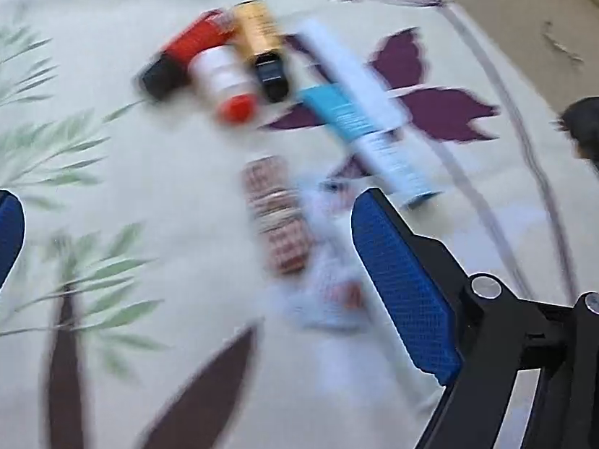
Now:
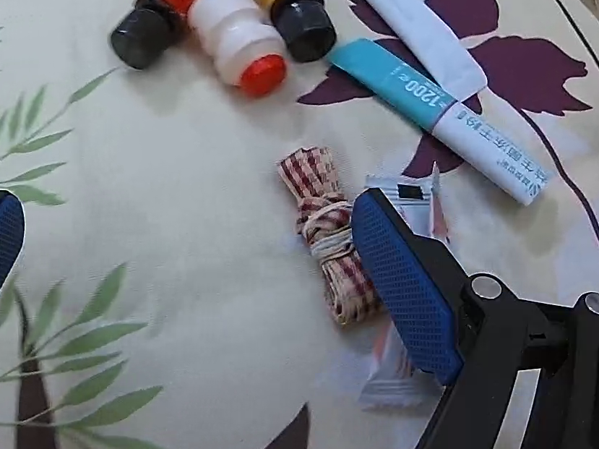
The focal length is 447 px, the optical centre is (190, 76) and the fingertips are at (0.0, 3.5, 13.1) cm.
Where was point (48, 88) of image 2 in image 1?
[89, 111]
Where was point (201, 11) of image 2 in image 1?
[199, 64]
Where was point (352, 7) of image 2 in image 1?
[312, 66]
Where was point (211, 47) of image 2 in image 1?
[204, 88]
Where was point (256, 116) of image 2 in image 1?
[234, 134]
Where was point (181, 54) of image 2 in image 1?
[186, 92]
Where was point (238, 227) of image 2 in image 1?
[214, 204]
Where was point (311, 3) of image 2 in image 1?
[273, 63]
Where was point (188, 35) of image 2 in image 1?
[191, 80]
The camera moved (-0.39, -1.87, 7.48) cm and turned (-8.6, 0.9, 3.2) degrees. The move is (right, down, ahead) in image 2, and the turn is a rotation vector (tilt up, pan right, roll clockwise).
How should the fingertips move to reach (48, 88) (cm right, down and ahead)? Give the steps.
In image 1: (89, 111)
Lens distortion: small
With the camera's turn undone = (89, 111) rotated by (8.6, -0.9, -3.2) degrees = (82, 50)
Shift in y = 50 − 88 = -38 px
Pixels from centre = 50 − 76 = -26 px
Depth = (focal length × move down − pixels from centre × move ahead) / shift = (447 × (-1.87) − (-26) × 7.48) / (-38) = (-835.89 − (-194.48)) / (-38) = -641.41 / (-38) = 16.9 cm
Right of the camera ≈ -5.6 cm
Down from the camera ≈ 0.5 cm
From the fingertips = (right, down, depth) − fingertips = (-5.6, 0.5, 16.9) − (0.0, 3.5, 13.1) = (-5.6, -3.0, 3.8) cm
Between the fingers? no
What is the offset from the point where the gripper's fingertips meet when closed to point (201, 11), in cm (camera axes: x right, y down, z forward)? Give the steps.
In image 1: (199, 64)
Lens distortion: small
With the camera's turn undone = (199, 64) rotated by (8.6, -0.9, -3.2) degrees = (189, -4)
Shift in y = -4 − 11 = -15 px
Pixels from centre = -4 − 76 = -80 px
Depth = (focal length × move down − pixels from centre × move ahead) / shift = (447 × (-1.87) − (-80) × 7.48) / (-15) = (-835.89 − (-598.4)) / (-15) = -237.49 / (-15) = 15.8 cm
Right of the camera = (x − centre x) × depth / focal length = (201 − 190) × 15.8 / 447 = 0.4 cm
Down from the camera = (y − centre y) × depth / focal length = (11 − 76) × 15.8 / 447 = -2.3 cm
From the fingertips = (right, down, depth) − fingertips = (0.4, -2.3, 15.8) − (0.0, 3.5, 13.1) = (0.4, -5.8, 2.7) cm
Between the fingers? no
